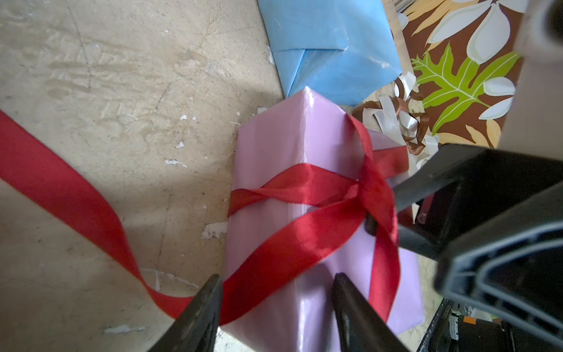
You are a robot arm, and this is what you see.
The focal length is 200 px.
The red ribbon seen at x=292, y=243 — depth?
3.5 inches
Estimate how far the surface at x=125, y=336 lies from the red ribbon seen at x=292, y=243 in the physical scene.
3.9 inches
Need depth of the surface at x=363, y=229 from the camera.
4.4 inches
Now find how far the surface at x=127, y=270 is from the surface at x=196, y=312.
2.6 inches
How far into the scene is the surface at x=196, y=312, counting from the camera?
2.7 inches
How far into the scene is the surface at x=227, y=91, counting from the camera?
6.7 inches
